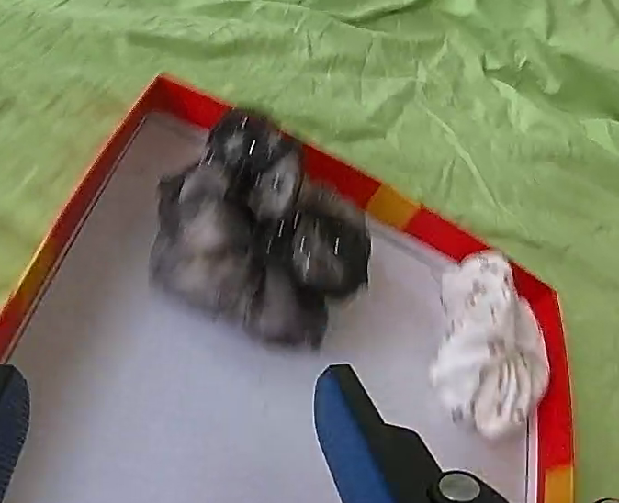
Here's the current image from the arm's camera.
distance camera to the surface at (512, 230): 0.38 metres
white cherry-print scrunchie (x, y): (491, 351)
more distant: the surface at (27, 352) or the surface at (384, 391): the surface at (384, 391)
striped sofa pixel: can't see any striped sofa
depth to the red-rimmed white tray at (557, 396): 0.28 metres
